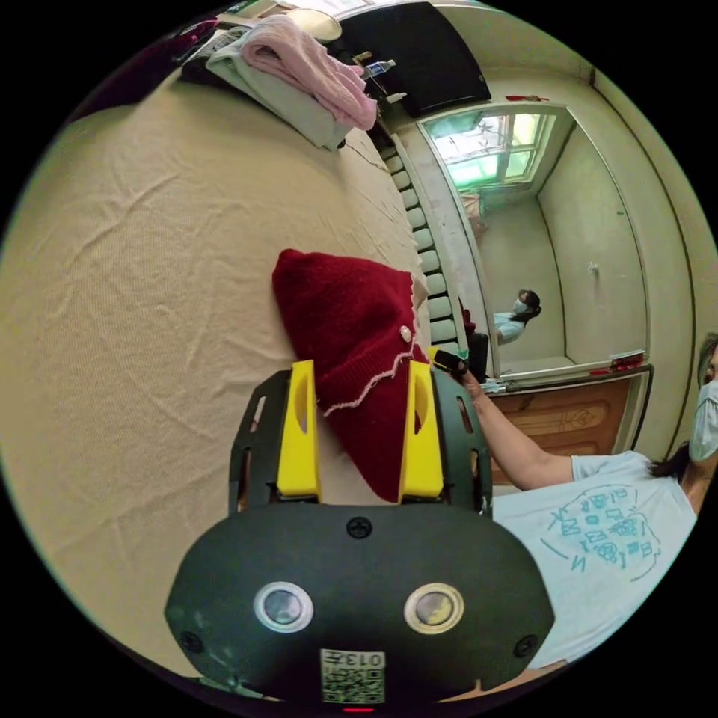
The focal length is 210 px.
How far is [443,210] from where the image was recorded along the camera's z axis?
1038 millimetres

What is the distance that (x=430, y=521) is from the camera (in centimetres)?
4.6

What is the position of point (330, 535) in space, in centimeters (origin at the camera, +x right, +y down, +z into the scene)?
(-0.8, 4.5, 4.3)

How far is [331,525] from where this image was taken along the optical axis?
4.5 centimetres

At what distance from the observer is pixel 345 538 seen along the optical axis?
0.140 feet

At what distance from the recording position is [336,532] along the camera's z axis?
0.144 ft

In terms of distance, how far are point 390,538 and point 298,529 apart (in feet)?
0.08

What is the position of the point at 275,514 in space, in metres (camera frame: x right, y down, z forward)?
(-0.024, 0.042, 0.047)

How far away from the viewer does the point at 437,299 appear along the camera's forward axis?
117.6 cm

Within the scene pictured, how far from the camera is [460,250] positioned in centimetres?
108.8

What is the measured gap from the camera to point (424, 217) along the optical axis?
105.2cm

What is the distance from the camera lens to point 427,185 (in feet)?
3.31

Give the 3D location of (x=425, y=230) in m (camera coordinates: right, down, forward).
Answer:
(0.390, -0.806, 1.075)
